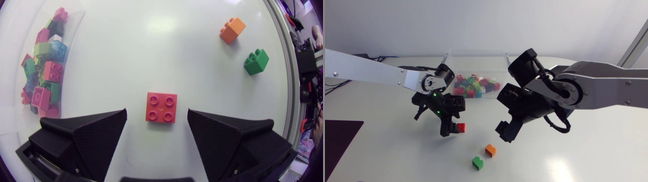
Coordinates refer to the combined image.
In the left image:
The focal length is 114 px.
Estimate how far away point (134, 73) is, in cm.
14.4
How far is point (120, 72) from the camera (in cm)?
14.6
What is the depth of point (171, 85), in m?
0.139
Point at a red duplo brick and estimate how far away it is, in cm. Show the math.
Location: (161, 107)
Edge pixels: (146, 106), (175, 109)
Size in pixels = sqrt((175 - 146)**2 + (109 - 106)**2) = 29 px
Real size ~ 3.1 cm
Distance from the camera = focal length * real size / size in pixels = 114 * 3.1 / 29 = 12.2 cm
